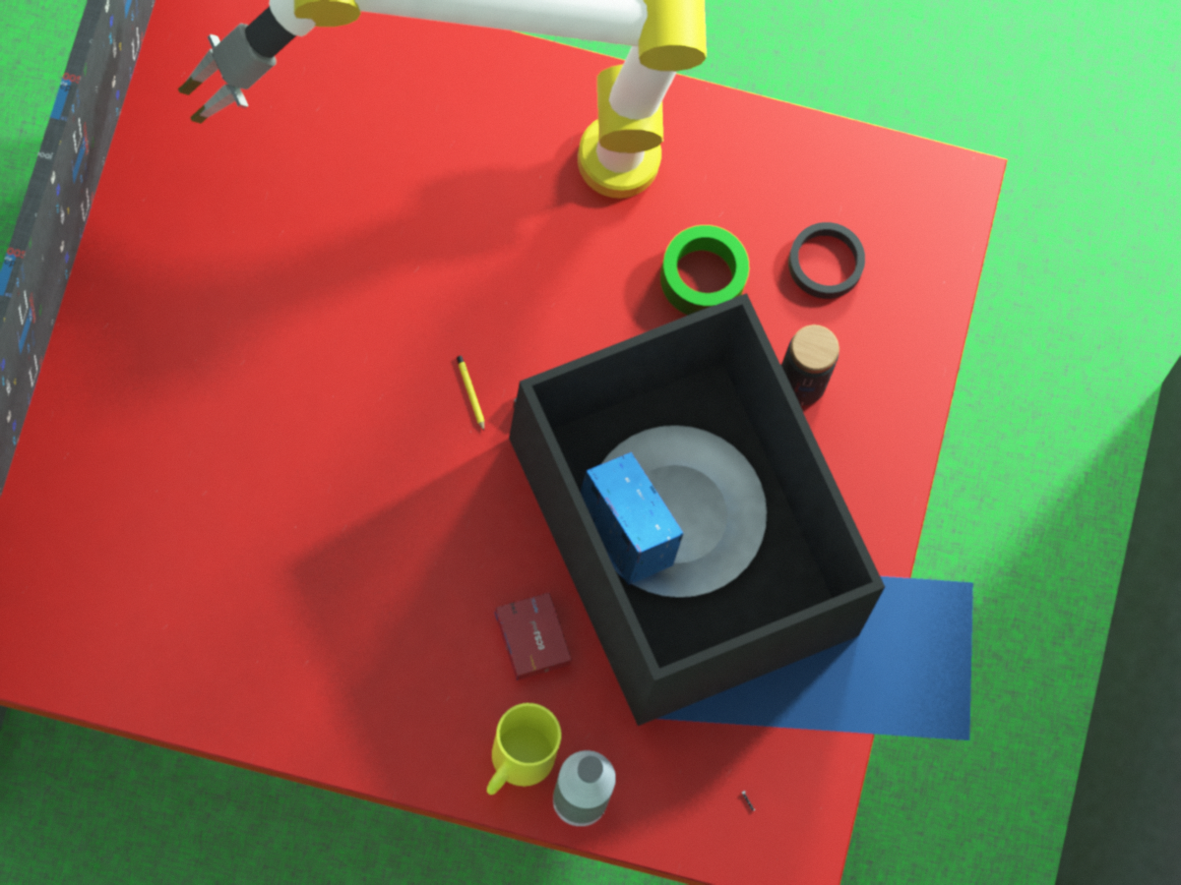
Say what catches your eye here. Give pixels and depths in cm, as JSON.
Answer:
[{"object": "box", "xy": [532, 636], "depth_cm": 490.4}, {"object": "pen", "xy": [470, 391], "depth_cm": 501.4}]

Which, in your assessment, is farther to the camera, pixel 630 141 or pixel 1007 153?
pixel 1007 153

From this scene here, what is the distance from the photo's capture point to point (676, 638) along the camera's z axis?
4941 millimetres

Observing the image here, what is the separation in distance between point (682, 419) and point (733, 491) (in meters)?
0.11

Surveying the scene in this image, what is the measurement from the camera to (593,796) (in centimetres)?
474.7

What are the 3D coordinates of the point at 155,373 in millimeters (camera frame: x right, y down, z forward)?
(-540, -86, 4998)

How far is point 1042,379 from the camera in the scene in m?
5.78

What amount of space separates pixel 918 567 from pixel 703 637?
80.7 cm

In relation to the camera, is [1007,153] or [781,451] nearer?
[781,451]

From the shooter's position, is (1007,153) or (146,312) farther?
(1007,153)

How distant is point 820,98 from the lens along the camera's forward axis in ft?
19.33

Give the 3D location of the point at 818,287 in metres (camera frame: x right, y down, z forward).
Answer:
(0.288, -0.196, 5.077)

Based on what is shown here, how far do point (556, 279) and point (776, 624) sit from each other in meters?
0.61

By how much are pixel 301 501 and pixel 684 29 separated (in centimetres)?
77.4

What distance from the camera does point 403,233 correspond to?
508.1cm

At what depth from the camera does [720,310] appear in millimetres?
4847

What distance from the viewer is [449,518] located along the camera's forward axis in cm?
496.9

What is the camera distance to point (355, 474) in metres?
4.98
